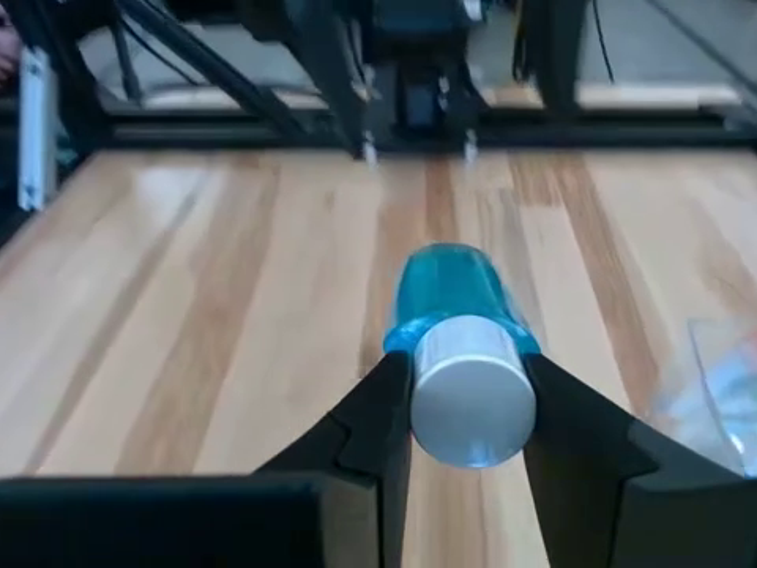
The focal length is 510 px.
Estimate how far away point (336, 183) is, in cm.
50.9
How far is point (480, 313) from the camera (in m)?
0.108
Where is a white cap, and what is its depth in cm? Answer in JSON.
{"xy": [473, 395], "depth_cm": 8.8}
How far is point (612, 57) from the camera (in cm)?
304.1
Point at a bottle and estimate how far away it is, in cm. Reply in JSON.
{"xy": [459, 328], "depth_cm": 10.0}
